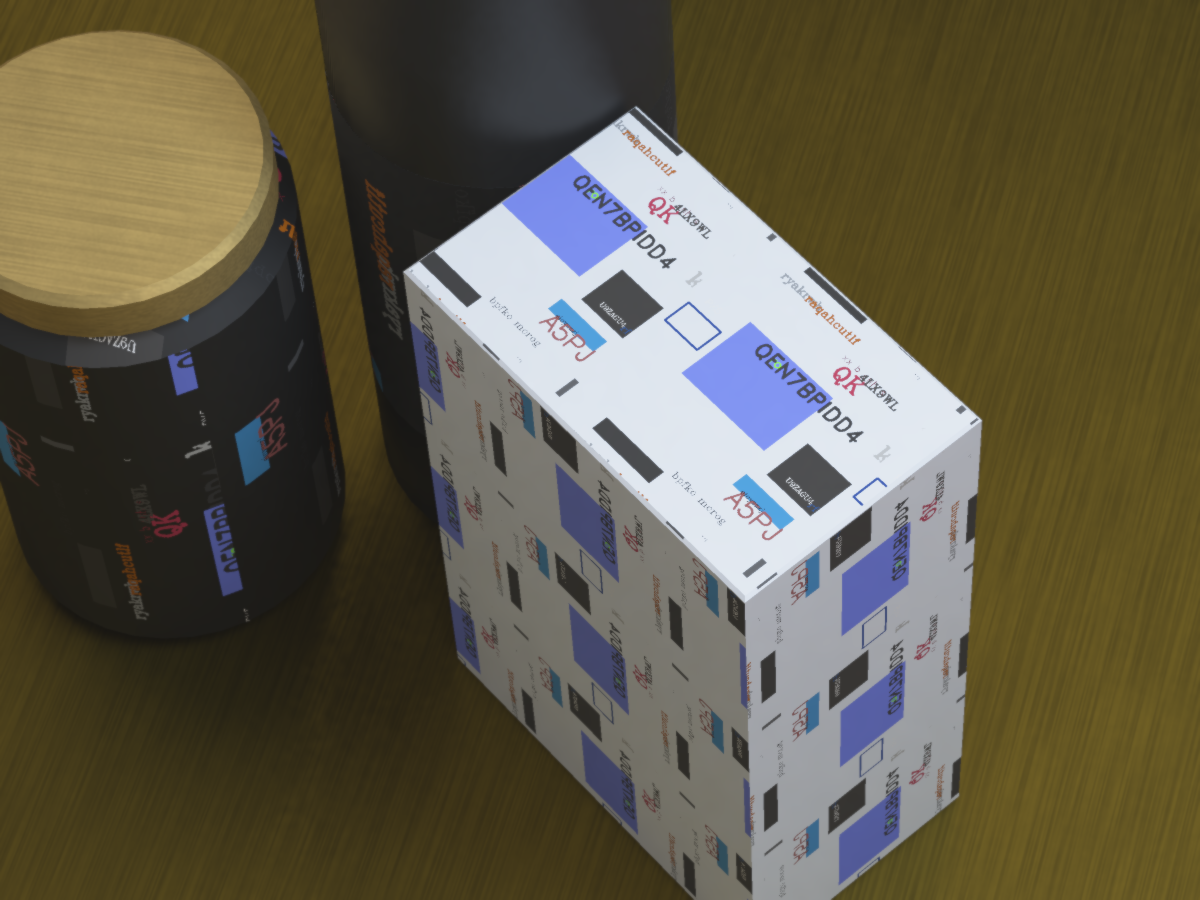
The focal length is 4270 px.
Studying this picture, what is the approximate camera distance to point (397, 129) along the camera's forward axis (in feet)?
2.951

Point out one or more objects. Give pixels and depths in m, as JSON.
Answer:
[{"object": "box", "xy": [698, 520], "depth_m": 0.846}]

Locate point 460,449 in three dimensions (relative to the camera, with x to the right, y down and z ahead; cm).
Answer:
(-3.0, 0.0, 92.2)

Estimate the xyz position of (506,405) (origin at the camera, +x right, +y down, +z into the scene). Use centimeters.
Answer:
(-1.9, -0.9, 88.0)

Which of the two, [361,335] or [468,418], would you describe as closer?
[468,418]

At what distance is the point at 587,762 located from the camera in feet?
3.229

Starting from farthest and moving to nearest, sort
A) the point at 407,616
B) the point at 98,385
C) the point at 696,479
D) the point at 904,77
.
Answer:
the point at 904,77
the point at 407,616
the point at 98,385
the point at 696,479

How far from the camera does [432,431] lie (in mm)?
930

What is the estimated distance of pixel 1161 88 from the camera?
1101 mm

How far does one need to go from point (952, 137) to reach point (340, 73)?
24.1 cm

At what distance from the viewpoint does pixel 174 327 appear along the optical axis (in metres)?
0.920

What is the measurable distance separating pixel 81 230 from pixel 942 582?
0.652 ft

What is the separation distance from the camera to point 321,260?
3.552 feet

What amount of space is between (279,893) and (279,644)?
66mm

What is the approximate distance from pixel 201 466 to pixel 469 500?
0.065m

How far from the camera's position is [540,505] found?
90.1cm

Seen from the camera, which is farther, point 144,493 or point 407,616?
point 407,616

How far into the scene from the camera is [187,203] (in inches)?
36.12
